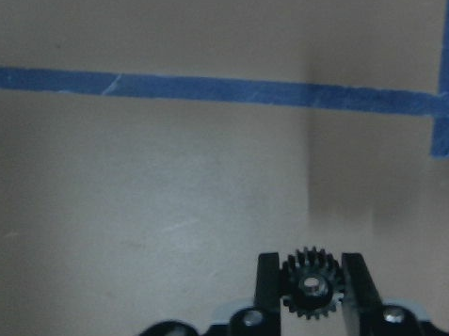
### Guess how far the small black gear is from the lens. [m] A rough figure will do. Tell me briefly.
The range from the camera to the small black gear is 0.15m.

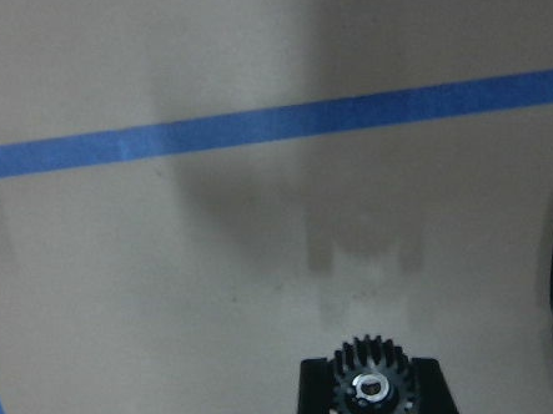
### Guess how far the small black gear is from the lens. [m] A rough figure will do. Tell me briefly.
The range from the camera to the small black gear is 0.15m.

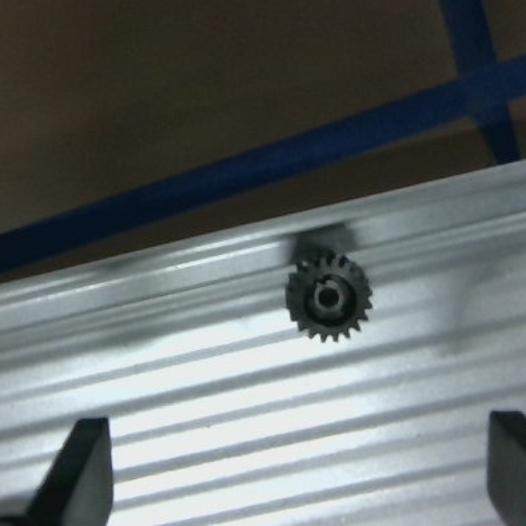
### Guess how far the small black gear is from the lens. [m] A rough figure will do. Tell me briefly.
The range from the camera to the small black gear is 0.16m.

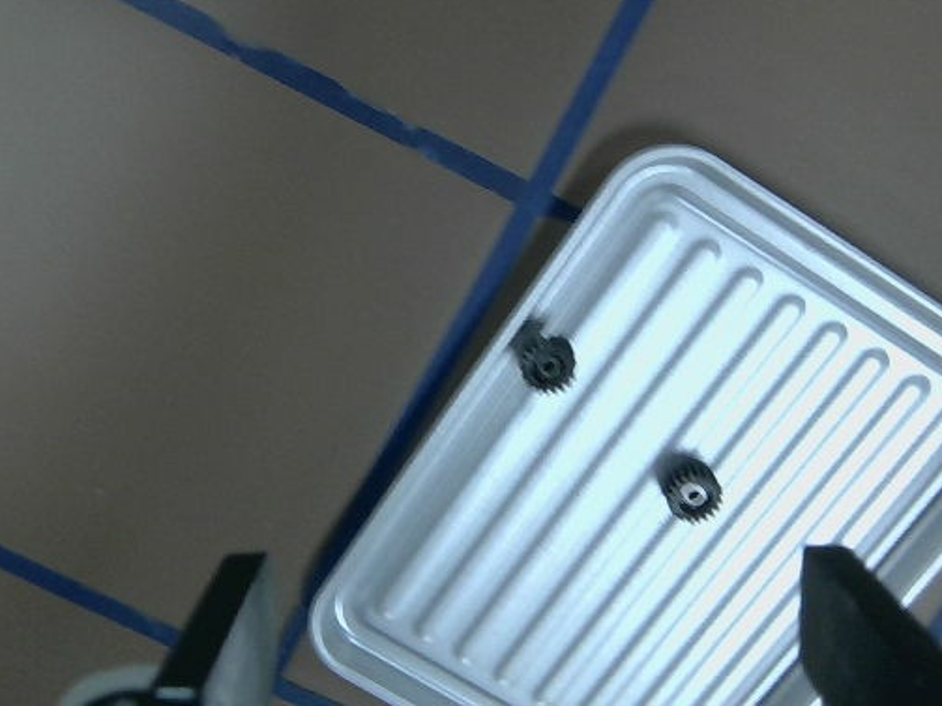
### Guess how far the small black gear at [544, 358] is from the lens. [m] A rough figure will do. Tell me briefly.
The range from the camera to the small black gear at [544, 358] is 0.33m.

